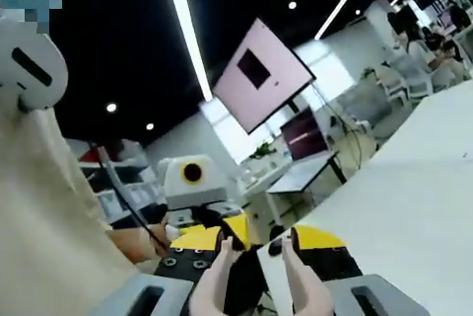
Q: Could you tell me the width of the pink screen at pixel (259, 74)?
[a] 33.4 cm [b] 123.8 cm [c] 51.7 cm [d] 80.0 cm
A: [a]
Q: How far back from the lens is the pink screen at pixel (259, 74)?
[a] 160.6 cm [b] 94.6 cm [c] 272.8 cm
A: [b]
